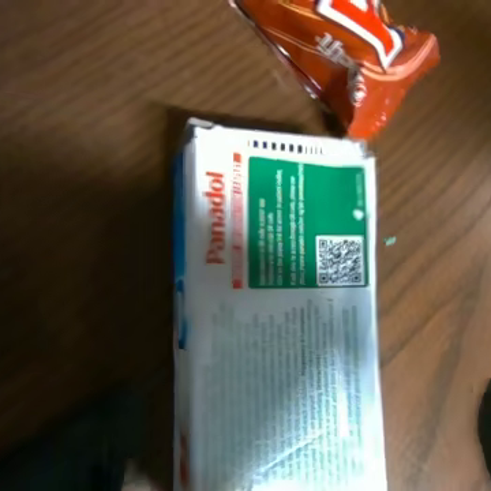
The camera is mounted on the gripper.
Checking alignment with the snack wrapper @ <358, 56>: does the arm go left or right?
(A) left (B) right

B

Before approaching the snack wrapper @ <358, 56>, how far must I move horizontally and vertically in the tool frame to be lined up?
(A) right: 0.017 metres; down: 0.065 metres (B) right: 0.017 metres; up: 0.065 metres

B

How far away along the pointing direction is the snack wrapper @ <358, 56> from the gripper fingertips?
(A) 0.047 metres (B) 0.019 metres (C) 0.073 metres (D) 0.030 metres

C

